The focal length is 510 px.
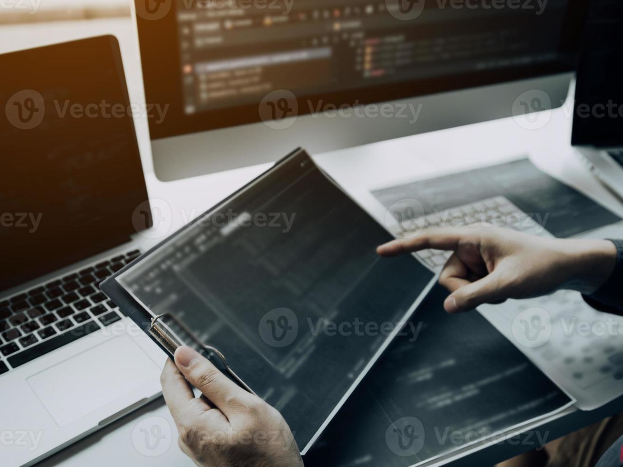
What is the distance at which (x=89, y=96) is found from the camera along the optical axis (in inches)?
24.0

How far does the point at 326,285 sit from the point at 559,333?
29cm

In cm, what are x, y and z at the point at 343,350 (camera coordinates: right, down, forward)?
(3, 12, 53)

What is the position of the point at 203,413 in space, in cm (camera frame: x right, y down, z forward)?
(-9, 15, 43)

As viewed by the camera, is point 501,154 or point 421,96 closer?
point 421,96

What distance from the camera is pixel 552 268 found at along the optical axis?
60cm

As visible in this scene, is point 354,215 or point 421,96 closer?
point 354,215

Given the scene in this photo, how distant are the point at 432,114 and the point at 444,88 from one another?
0.04 metres

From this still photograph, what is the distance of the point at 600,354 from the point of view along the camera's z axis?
584 millimetres

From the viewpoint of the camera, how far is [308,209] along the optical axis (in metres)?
0.63

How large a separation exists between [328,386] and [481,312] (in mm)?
237

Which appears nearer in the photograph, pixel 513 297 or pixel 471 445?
pixel 471 445

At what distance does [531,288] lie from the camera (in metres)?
0.60

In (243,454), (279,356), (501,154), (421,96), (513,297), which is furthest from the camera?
(501,154)

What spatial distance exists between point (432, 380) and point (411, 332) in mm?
66

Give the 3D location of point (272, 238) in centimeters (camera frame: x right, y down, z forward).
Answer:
(-4, 1, 58)

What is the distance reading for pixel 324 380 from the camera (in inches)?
19.8

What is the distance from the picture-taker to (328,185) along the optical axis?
66 centimetres

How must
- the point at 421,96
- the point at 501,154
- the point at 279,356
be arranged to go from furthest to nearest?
the point at 501,154 → the point at 421,96 → the point at 279,356

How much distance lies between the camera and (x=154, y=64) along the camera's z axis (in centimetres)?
61

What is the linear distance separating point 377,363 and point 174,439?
22cm

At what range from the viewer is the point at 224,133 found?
698 mm

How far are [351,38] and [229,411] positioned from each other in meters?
0.53
